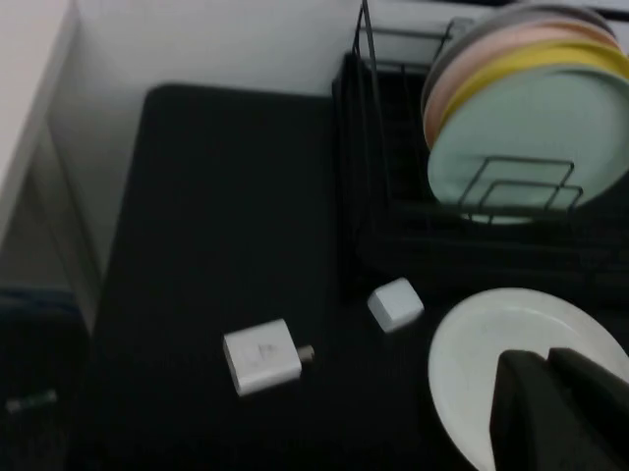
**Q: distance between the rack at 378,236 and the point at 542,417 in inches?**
19.1in

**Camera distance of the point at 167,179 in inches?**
24.2in

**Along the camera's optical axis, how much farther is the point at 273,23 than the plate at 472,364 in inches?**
5.9in

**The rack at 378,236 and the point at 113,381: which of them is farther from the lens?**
The rack at 378,236

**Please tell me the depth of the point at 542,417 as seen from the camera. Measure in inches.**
3.3in

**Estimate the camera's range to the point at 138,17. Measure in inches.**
26.2in

